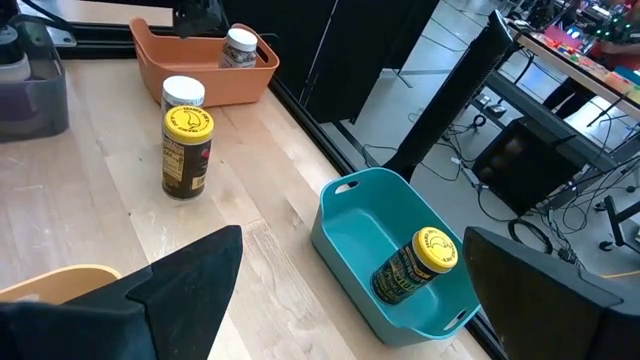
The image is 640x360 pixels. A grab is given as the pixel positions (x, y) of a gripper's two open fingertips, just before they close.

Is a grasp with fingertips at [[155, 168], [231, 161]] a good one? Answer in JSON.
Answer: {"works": false, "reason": "slips"}

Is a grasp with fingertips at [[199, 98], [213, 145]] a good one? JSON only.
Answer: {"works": false, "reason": "finger_hits_object"}

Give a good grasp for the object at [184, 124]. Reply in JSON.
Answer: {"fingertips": [[151, 137], [220, 145]]}

